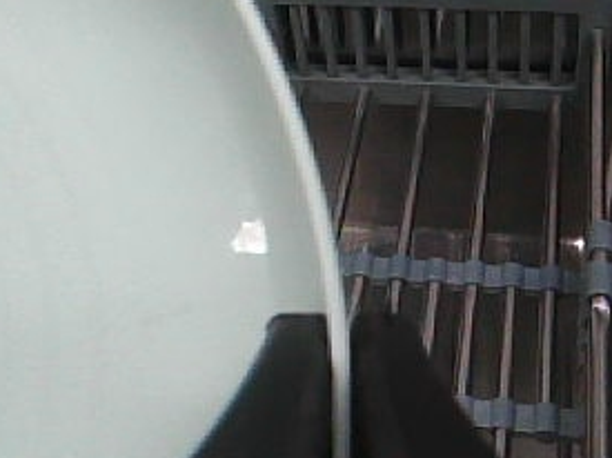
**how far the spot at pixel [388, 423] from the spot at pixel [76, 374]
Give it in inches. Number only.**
2.7

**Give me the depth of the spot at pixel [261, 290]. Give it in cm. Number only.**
14.4

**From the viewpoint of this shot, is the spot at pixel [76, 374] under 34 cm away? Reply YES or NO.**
YES.

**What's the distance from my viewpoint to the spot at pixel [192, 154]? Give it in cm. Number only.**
14.5

